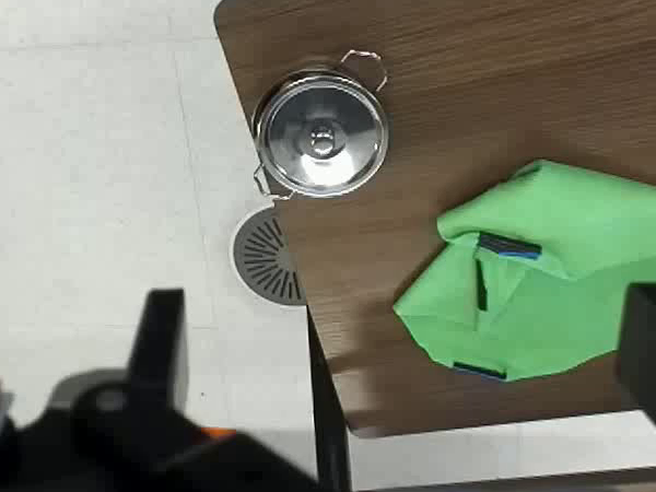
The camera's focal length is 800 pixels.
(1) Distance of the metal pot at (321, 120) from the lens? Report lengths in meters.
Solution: 0.617 m
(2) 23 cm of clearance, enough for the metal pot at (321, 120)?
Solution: Yes
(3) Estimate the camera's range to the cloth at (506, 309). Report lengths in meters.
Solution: 0.707 m
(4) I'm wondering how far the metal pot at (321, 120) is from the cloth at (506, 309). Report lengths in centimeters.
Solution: 24.6 cm
